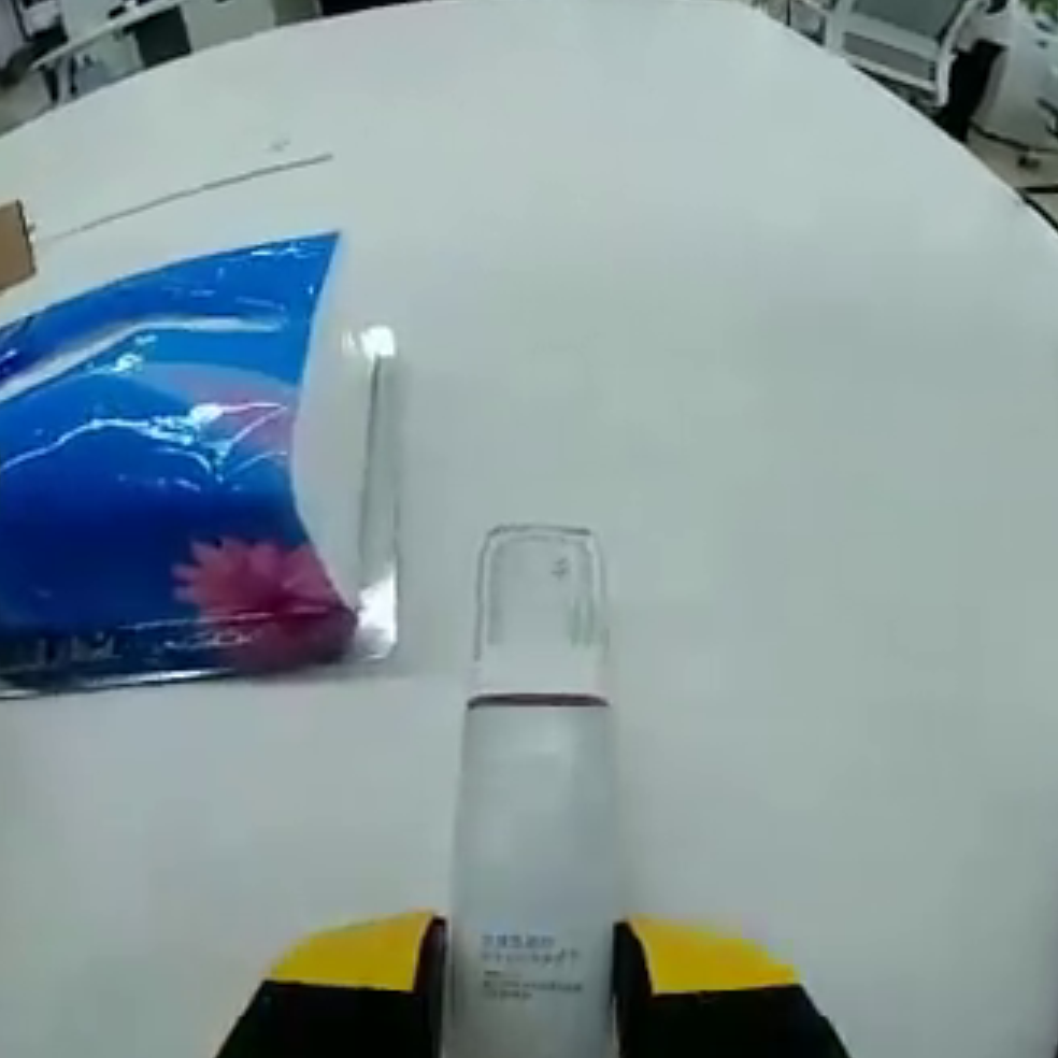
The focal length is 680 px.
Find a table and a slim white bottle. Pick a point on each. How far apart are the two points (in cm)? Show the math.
Table: at (814, 443), depth ≈ 18.6 cm
Slim white bottle: at (527, 862), depth ≈ 10.8 cm
Gap across the image ≈ 12.8 cm
Depth gap = 18.6 − 10.8 = 7.8 cm
Total distance = √(gap across the image² + depth gap²) = √(12.8² + 7.8²) = 15.0 cm
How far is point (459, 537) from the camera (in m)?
0.176
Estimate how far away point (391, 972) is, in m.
0.084
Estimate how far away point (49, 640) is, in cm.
15.9
